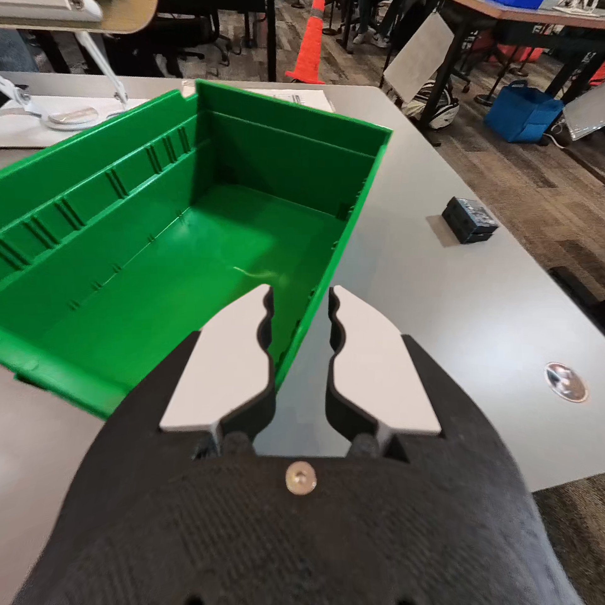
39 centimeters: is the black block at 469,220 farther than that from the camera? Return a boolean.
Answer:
False
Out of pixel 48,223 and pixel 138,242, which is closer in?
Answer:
The nearer one is pixel 48,223.
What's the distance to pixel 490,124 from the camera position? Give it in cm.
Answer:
It's about 228.8 centimeters away.
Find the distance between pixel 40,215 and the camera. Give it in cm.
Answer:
That's 17.2 centimeters.
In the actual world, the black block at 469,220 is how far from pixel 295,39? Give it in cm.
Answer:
It comes to 473.4 centimeters.
